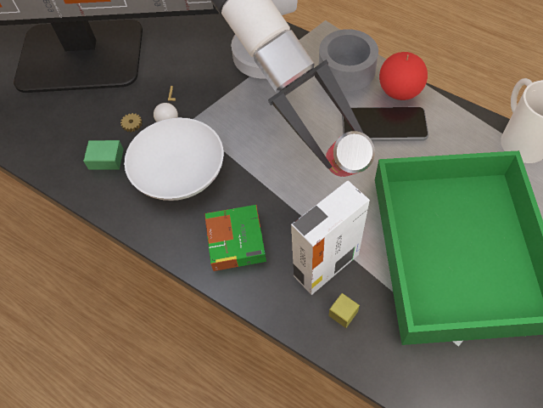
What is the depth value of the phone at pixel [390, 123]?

Around 90.6 centimeters.

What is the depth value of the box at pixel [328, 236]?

About 64.7 centimeters from the camera.

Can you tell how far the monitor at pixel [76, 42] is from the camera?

I'd say 101.4 centimeters.

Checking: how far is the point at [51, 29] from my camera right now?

Approximately 106.3 centimeters.

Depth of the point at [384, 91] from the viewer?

The depth is 92.3 centimeters.

